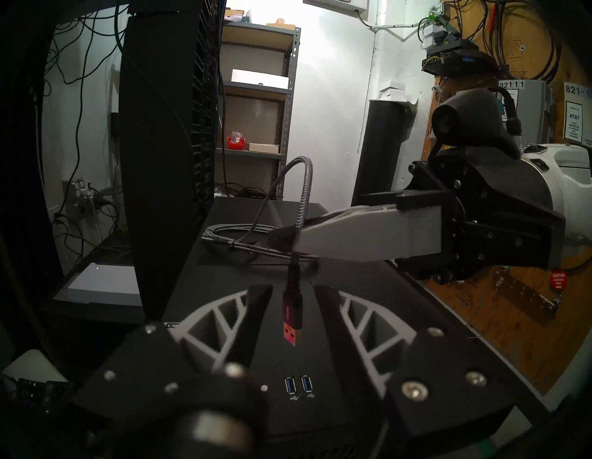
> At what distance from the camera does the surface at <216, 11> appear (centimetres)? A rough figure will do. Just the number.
44
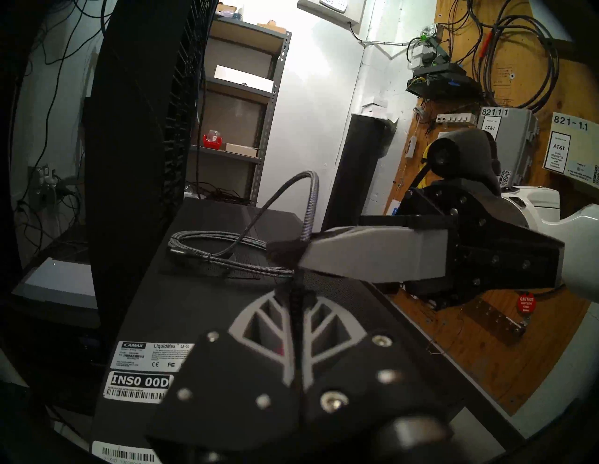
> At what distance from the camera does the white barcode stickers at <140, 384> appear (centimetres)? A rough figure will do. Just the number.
14
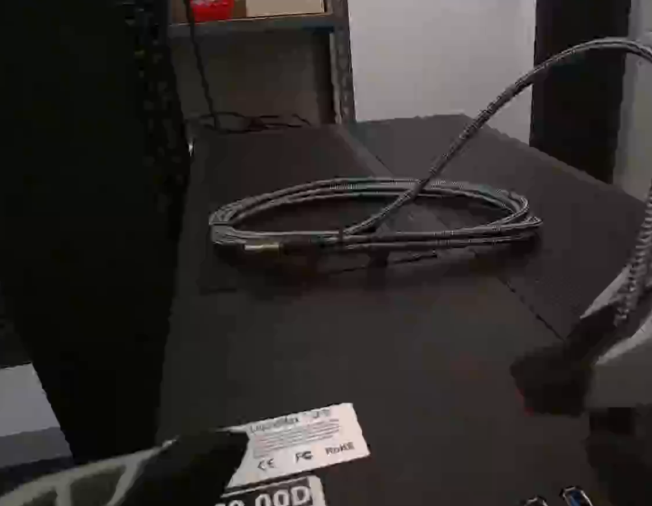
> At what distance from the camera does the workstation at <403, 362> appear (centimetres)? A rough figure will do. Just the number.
24
